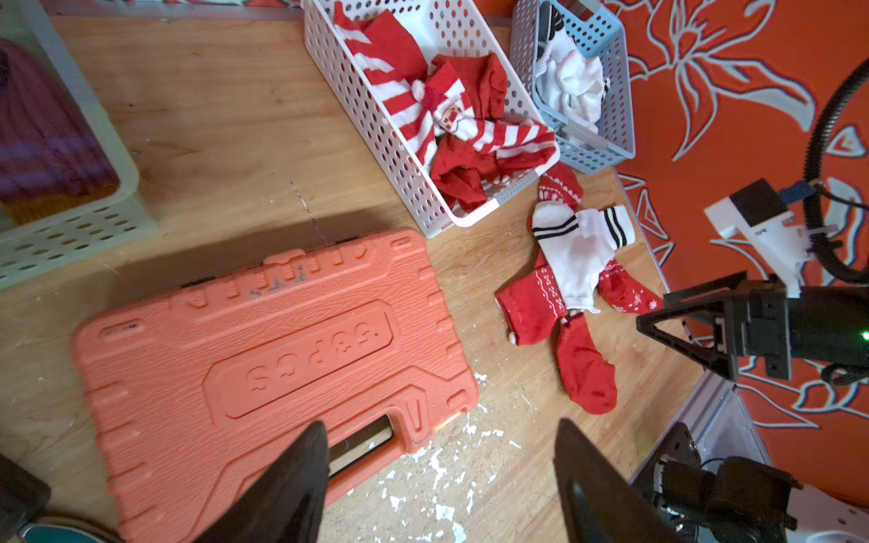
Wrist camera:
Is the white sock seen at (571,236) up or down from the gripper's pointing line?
down

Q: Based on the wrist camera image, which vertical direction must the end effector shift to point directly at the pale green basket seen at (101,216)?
up

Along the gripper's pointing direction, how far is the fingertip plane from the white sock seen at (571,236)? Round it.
about 36 cm

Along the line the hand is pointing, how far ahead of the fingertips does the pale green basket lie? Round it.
about 14 cm

